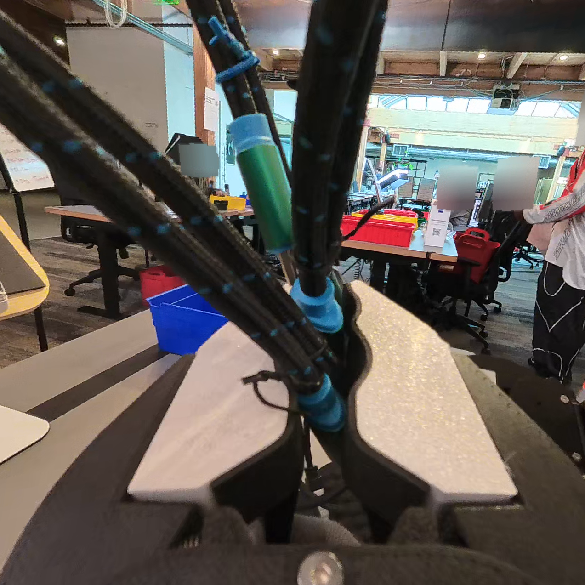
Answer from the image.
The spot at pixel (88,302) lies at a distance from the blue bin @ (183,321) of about 108 in.
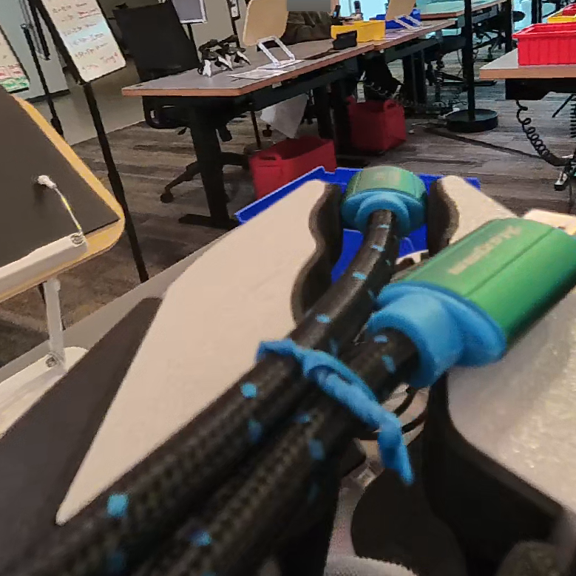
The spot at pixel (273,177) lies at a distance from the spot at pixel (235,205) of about 12 in.
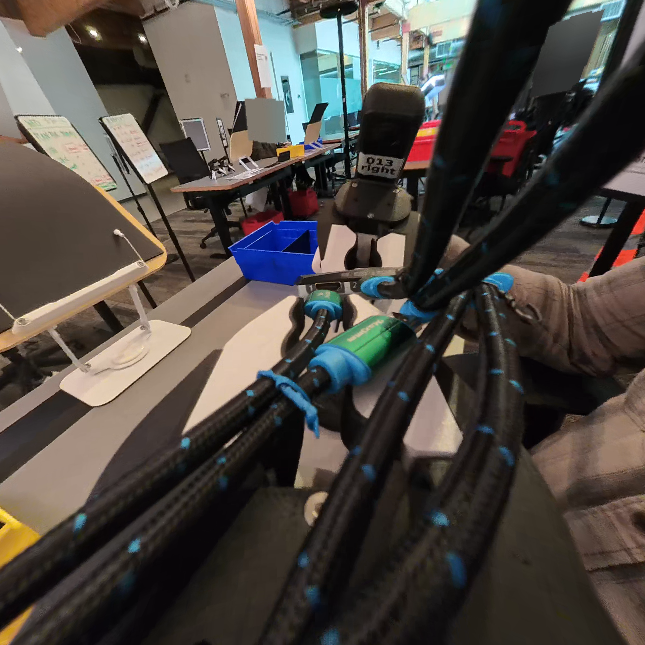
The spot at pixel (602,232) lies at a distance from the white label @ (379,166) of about 122 in.
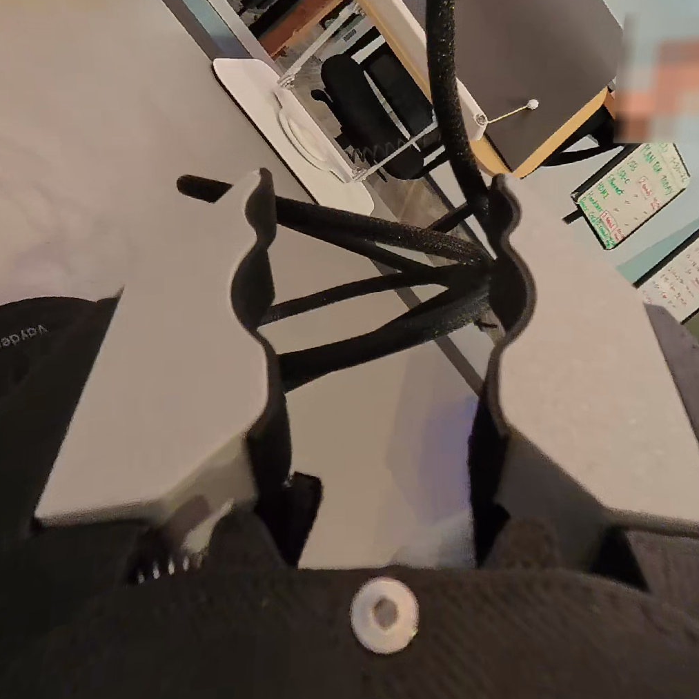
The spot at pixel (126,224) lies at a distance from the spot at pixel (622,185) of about 60 in.
